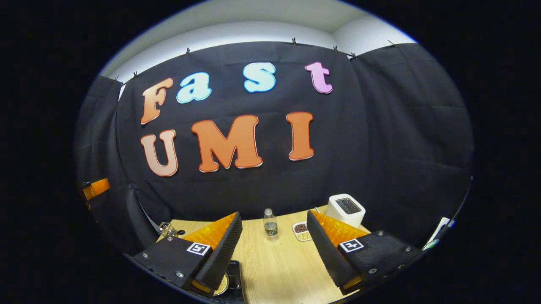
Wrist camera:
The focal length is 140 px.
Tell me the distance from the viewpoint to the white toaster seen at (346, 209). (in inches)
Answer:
~18.4 inches
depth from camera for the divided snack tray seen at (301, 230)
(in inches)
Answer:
~21.6 inches
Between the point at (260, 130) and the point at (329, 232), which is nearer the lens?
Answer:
the point at (329, 232)
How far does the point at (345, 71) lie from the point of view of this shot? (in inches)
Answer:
~27.2 inches
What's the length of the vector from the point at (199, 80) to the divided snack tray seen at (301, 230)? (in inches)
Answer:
~40.1 inches
